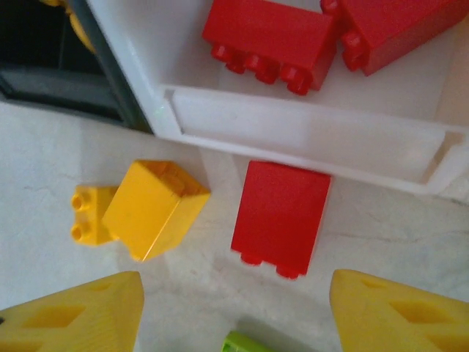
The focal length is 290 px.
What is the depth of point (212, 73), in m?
0.142
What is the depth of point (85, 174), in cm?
19.1
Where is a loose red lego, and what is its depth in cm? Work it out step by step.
Pixel: (282, 216)
Edge pixels: (266, 262), (291, 167)
Size in pixels = sqrt((291 - 266)^2 + (262 - 167)^2) = 98 px
Actual size: about 3.9 cm
Depth = focal length * actual size / size in pixels = 290 * 3.9 / 98 = 11.5 cm
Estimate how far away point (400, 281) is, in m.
0.123
